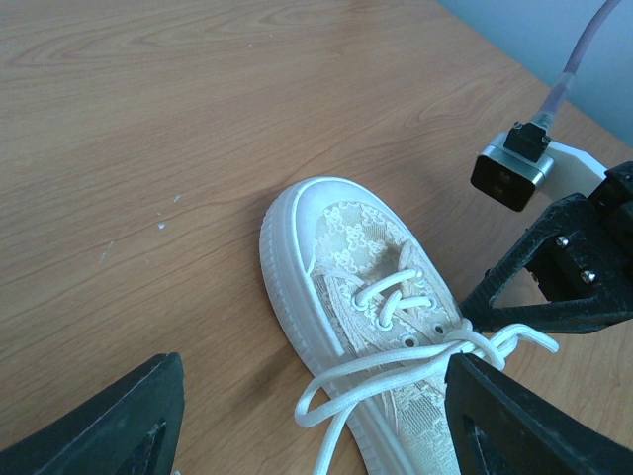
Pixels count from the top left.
the point at (136, 425) depth:
7 centimetres
the point at (196, 186) depth:
27 centimetres
the point at (346, 333) depth:
18 centimetres
